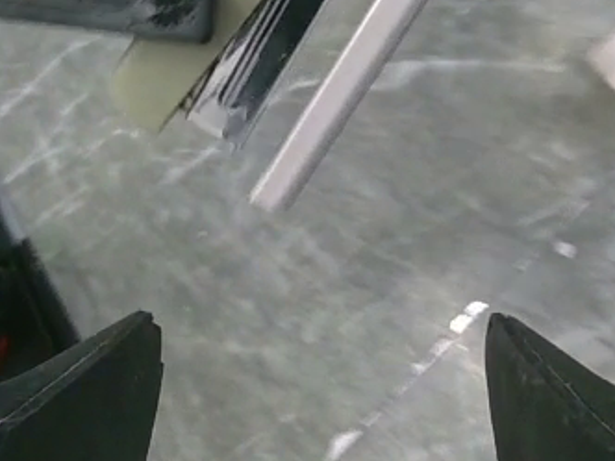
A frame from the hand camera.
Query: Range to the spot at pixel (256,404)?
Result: 38.1 cm
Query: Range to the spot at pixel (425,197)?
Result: 34.2 cm
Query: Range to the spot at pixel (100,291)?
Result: 46.9 cm
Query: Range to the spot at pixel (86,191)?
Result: 49.5 cm
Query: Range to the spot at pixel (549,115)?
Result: 31.2 cm
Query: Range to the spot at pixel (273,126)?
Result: 40.5 cm
